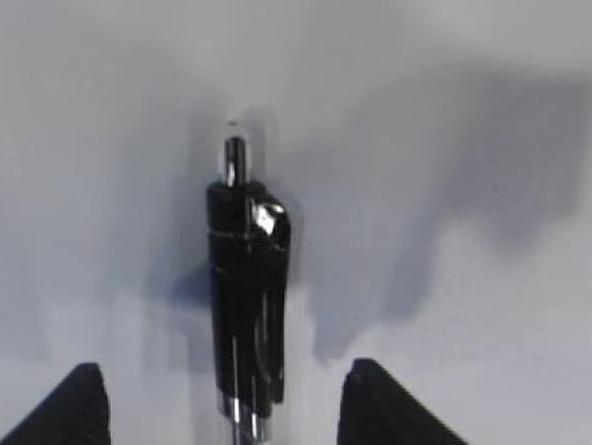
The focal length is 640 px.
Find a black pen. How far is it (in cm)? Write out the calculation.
Position in the image: (248, 349)
Edge pixels: (214, 355), (283, 352)
Span in the image = √((283 - 214)² + (355 - 352)²) = 69 px
Real span ≈ 1.4 cm
Depth = focal length × real span / span in the image = 640 × 1.4 / 69 = 13.0 cm
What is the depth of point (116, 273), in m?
0.130
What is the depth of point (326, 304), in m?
0.132
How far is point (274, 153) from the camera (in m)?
0.121
